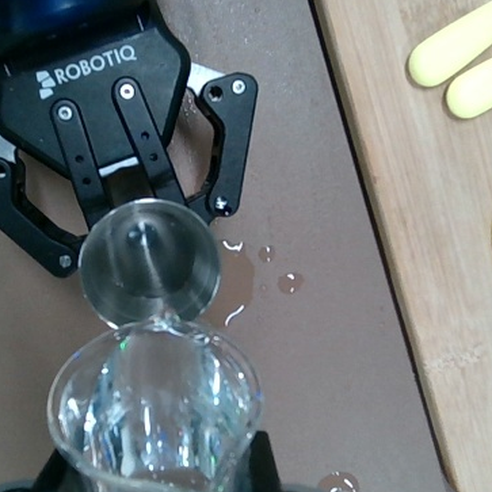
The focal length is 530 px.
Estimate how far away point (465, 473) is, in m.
0.303
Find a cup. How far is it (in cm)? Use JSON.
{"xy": [151, 263], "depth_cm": 17.0}
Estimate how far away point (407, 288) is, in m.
0.282
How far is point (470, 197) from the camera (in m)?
0.273
